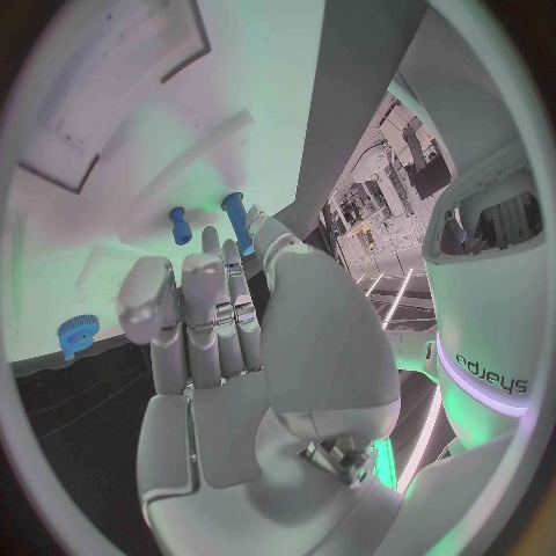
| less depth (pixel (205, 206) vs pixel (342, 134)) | Pixel (205, 206) |
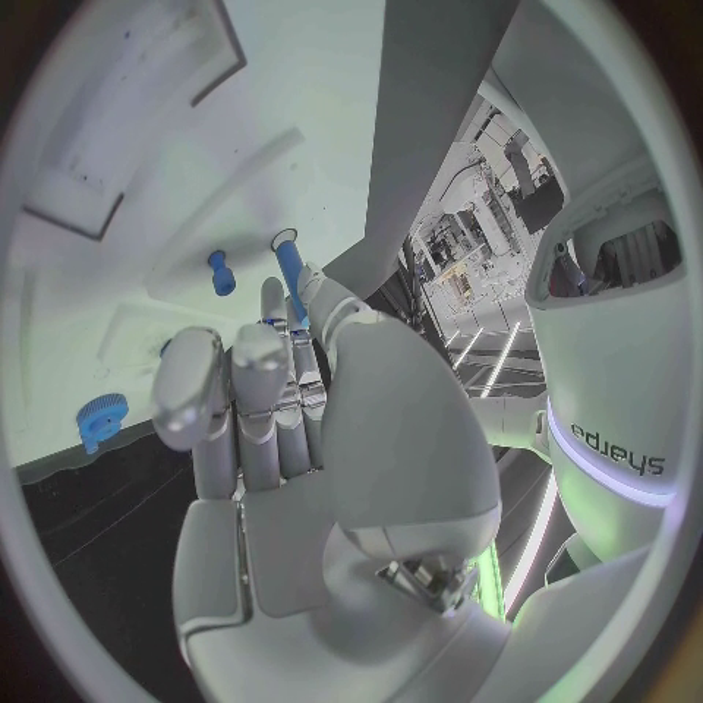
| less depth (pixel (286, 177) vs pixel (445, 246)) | Pixel (286, 177) |
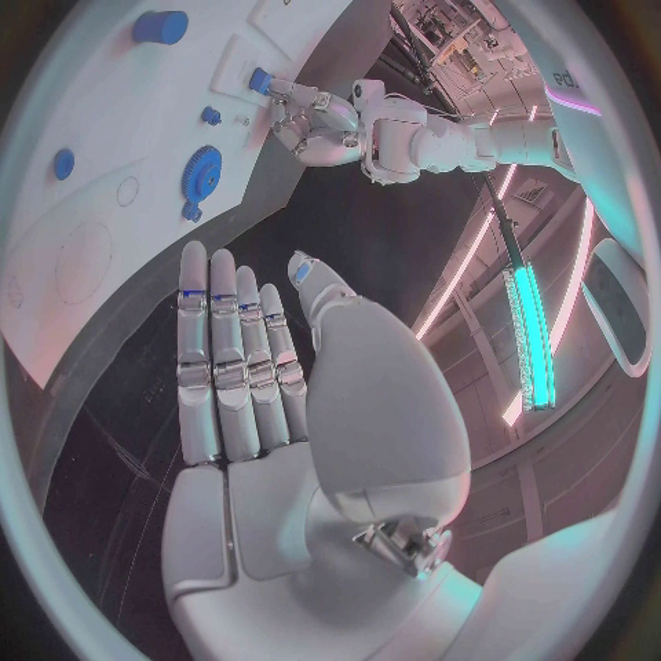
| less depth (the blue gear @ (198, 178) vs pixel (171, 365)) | The blue gear @ (198, 178) |
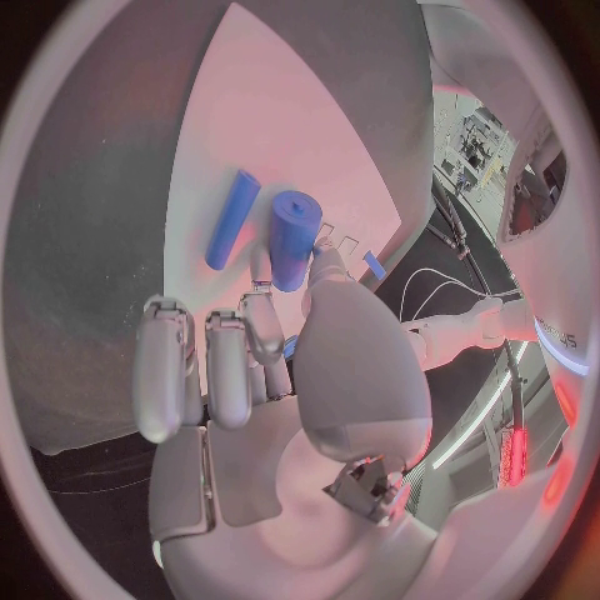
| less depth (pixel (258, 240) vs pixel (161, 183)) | Pixel (161, 183) |
